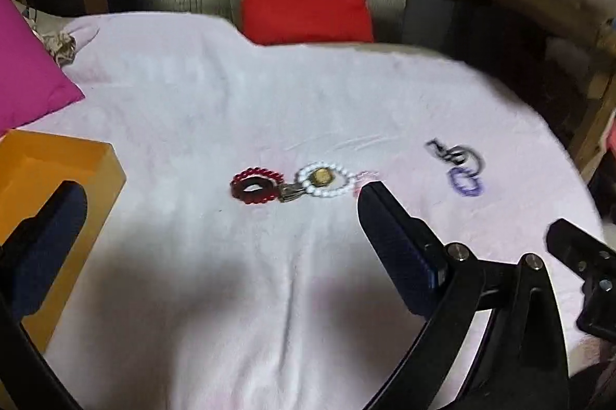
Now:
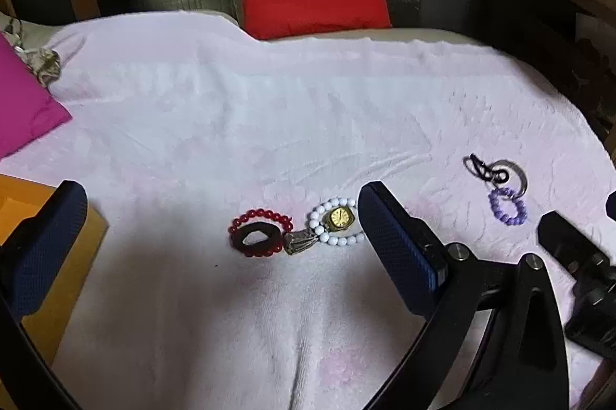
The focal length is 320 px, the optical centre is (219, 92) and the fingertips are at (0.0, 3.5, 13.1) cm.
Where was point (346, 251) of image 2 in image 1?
[328, 201]
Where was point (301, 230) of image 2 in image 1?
[291, 184]
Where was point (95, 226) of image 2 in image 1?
[112, 182]
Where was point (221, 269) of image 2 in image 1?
[224, 213]
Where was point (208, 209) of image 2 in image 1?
[213, 166]
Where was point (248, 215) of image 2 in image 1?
[247, 172]
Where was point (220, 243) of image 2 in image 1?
[223, 193]
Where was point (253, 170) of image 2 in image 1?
[250, 140]
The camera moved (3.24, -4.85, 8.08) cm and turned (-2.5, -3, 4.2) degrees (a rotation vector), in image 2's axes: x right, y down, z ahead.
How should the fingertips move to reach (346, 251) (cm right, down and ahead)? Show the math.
Same point in image 1: (328, 201)
Lens distortion: too large to triangulate
Depth ≈ 26.0 cm
Right of the camera ≈ 12.0 cm
Down from the camera ≈ 15.1 cm
Offset = (right, down, depth) - fingertips = (12.0, 15.1, 26.0) - (0.0, 3.5, 13.1) = (12.0, 11.6, 12.9) cm
Is that point where the fingertips would close? no
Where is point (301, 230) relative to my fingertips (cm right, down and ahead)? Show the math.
Same point in image 1: (291, 184)
Lens distortion: too large to triangulate
Depth ≈ 28.9 cm
Right of the camera ≈ 8.1 cm
Down from the camera ≈ 13.8 cm
Offset = (right, down, depth) - fingertips = (8.1, 13.8, 28.9) - (0.0, 3.5, 13.1) = (8.1, 10.3, 15.8) cm
Is that point where the fingertips would close? no
